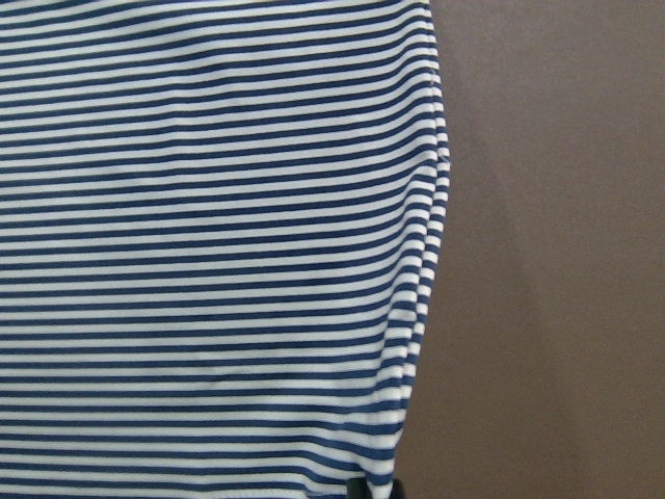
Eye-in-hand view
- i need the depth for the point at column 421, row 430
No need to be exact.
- 0.19 meters
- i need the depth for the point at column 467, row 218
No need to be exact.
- 0.20 meters
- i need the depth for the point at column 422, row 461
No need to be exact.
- 0.19 meters
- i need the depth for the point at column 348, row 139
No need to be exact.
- 0.20 meters
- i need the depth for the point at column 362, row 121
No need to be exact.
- 0.20 meters
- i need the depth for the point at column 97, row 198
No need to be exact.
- 0.21 meters
